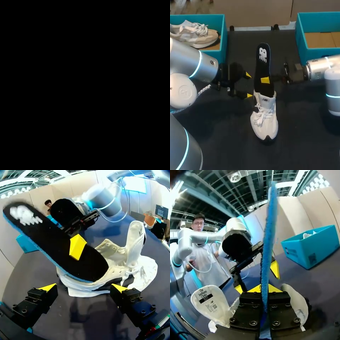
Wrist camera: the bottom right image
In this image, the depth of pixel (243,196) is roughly 4393 mm.
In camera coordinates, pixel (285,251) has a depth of 560 mm.
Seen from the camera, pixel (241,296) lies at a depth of 75 mm.
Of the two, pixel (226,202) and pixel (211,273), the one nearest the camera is pixel (211,273).
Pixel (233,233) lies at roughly 172 mm from the camera.
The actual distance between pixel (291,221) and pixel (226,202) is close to 5164 mm.
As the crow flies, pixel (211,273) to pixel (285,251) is 792 mm.
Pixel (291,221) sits 1376 mm from the camera.
